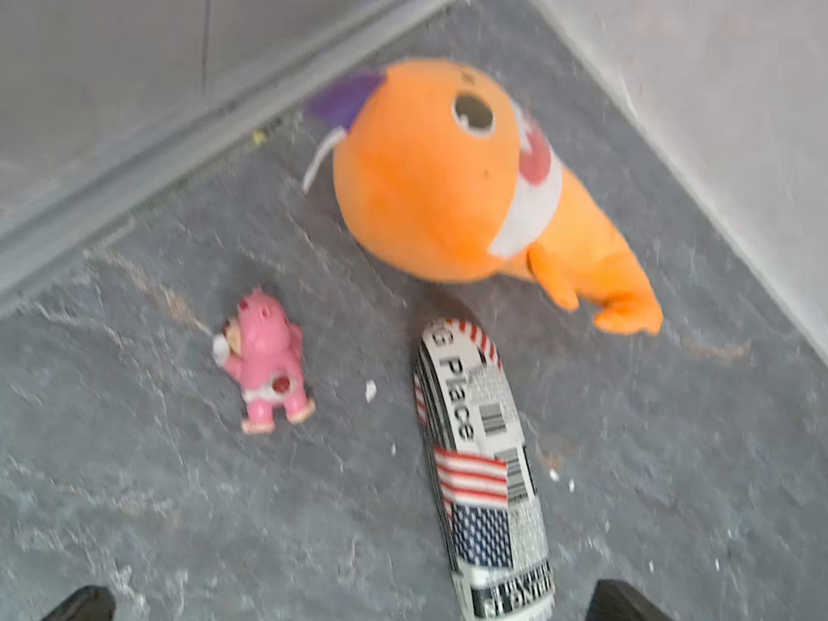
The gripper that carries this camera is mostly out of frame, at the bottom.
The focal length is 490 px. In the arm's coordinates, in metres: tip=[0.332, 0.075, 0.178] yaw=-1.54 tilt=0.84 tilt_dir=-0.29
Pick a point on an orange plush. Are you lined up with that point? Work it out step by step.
Orange plush: pixel (442, 179)
Spot straight below the gripper: (242, 555)
Offset right in the image: about 0.066 m
Offset up in the image: about 0.150 m
Image right, in the arm's axes = (cos(yaw), sin(yaw)) = (cos(-1.54), sin(-1.54)) = (0.031, -1.000)
Image up, in the arm's axes = (-sin(yaw), cos(yaw)) = (1.000, 0.031)
Move = offset right * image right + offset up * image up = 0.066 * (0.031, -1.000) + 0.150 * (1.000, 0.031) = (0.152, -0.061) m
Goal = tip + move = (0.332, 0.075) + (0.152, -0.061) = (0.484, 0.014) m
Distance to move = sqrt(0.152^2 + (-0.061)^2) = 0.164 m
Lined up (within 0.02 m)? 0.164 >= 0.02, so no
